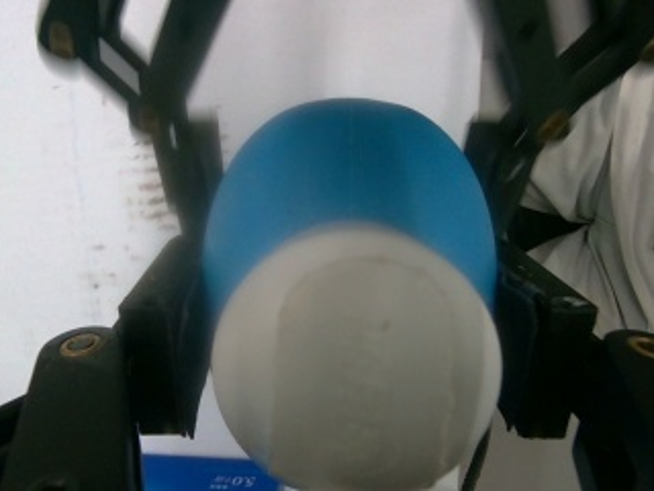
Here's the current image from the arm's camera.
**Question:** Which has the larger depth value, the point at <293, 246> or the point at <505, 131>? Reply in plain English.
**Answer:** That would be the point at <505, 131>.

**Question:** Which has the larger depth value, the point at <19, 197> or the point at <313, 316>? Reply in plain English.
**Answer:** That would be the point at <19, 197>.

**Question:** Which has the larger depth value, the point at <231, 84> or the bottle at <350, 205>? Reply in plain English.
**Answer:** That would be the point at <231, 84>.

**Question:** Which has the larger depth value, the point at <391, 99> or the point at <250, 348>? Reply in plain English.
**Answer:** That would be the point at <391, 99>.

